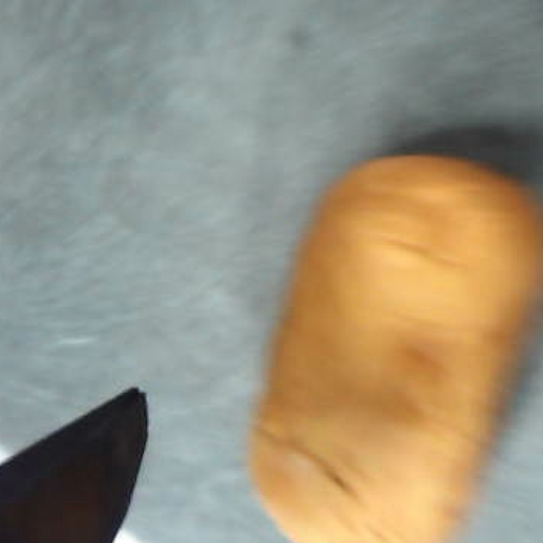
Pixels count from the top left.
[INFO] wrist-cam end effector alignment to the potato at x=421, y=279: Right: 0 in / up: 1 in.
